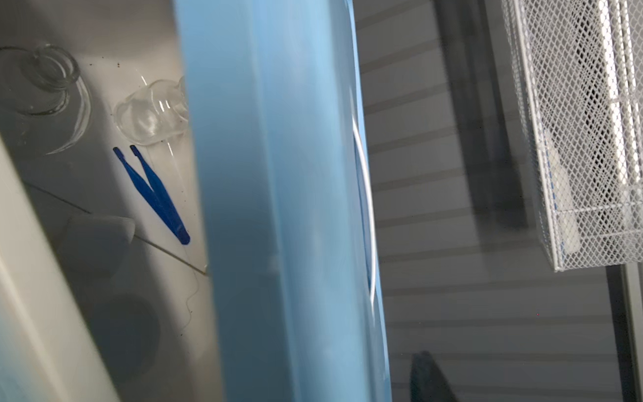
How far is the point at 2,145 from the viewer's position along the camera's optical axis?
0.109m

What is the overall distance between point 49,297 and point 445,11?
0.467 meters

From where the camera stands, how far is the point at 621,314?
409 millimetres

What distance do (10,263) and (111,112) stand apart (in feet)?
0.815

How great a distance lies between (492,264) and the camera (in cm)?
46.9

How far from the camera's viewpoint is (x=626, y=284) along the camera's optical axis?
381mm

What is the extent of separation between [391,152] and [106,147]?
346 mm

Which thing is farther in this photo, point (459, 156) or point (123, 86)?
point (459, 156)

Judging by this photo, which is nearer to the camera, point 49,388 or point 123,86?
point 49,388

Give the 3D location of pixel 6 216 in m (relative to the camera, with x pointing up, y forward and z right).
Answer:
(-0.004, 0.108, -0.090)

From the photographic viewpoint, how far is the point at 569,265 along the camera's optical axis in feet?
1.036

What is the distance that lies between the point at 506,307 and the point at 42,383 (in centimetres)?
52.1

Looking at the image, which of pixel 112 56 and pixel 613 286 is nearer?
pixel 112 56

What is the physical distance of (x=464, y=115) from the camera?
43.3cm

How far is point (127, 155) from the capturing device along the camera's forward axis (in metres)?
0.325

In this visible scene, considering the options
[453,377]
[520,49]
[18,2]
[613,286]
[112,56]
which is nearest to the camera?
[18,2]

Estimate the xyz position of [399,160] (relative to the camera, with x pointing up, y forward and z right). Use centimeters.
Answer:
(5.8, 49.2, 11.9)

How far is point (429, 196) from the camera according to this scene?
0.485 m

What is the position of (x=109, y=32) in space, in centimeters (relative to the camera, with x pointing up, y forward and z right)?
(12.3, 27.1, -16.1)

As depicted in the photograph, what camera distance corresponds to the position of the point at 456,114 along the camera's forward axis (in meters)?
0.438

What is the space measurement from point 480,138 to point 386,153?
13.7cm

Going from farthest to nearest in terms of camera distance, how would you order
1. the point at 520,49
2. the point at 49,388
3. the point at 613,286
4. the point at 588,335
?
1. the point at 588,335
2. the point at 613,286
3. the point at 520,49
4. the point at 49,388

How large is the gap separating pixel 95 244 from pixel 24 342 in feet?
0.571
